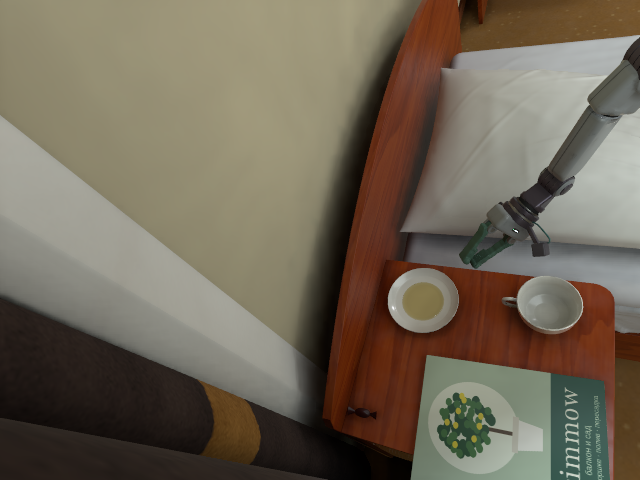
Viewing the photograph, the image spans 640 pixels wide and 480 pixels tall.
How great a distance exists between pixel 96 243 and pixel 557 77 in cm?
106.4

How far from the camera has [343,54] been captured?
1.019 metres

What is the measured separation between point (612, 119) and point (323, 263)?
62.3 cm

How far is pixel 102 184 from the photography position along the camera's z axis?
0.483 meters

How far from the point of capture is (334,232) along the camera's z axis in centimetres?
106.6

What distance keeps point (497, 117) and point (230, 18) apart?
2.171 ft

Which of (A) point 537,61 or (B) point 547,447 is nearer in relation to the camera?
(B) point 547,447

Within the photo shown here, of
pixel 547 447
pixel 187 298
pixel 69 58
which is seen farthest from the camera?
pixel 547 447

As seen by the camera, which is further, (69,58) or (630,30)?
(630,30)

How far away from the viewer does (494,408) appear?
0.796 meters

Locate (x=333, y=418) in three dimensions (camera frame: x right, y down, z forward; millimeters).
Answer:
(26, 350, 838)

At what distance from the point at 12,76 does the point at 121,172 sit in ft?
0.461

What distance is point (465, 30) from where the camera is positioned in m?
2.189

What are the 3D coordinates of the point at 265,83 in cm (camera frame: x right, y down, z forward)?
(-9.5, -27.3, 74.6)

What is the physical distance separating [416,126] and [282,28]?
0.542 m

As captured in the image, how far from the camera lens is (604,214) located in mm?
867

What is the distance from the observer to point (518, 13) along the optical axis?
2.119m

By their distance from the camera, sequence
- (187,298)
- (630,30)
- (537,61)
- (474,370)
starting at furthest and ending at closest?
(630,30)
(537,61)
(474,370)
(187,298)

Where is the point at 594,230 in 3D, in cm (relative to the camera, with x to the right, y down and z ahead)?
(56.5, -2.0, 88.1)

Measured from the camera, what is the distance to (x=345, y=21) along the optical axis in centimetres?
101.3

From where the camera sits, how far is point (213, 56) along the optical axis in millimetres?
624

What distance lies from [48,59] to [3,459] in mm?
463

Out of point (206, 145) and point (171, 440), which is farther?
point (206, 145)
